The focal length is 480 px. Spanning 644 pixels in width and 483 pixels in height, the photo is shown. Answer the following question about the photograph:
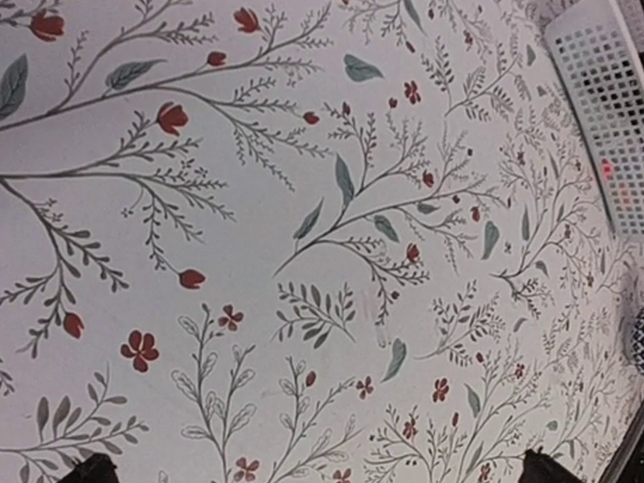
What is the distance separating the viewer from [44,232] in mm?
171

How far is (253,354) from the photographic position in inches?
8.78

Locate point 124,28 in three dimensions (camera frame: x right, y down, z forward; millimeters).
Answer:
(-93, -100, 197)

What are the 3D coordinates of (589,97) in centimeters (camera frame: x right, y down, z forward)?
(29.3, -15.7, 45.2)

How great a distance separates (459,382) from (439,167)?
149 millimetres

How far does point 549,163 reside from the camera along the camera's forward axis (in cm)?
42.9

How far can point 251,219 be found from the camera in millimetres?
230

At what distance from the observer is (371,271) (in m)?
0.272

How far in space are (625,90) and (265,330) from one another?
1.416 ft

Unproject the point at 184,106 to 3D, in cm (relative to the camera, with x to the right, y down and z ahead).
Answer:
(-6.5, -6.4, 21.3)

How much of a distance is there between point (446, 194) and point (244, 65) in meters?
0.164

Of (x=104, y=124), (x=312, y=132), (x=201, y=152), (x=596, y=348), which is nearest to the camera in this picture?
(x=104, y=124)

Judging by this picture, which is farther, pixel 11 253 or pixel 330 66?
pixel 330 66

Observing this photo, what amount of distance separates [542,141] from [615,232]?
0.695ft

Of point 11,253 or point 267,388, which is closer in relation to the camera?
point 11,253

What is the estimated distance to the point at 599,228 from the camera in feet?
1.640

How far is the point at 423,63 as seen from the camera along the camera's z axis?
0.323 meters

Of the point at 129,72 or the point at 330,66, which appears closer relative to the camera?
the point at 129,72

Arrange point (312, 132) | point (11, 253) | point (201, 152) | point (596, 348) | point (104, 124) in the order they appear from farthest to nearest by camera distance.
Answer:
point (596, 348) → point (312, 132) → point (201, 152) → point (104, 124) → point (11, 253)

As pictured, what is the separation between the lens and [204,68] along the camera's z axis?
0.221m

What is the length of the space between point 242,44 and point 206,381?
0.170m

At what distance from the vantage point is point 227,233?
22.2cm

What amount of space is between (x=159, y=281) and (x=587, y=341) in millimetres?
445
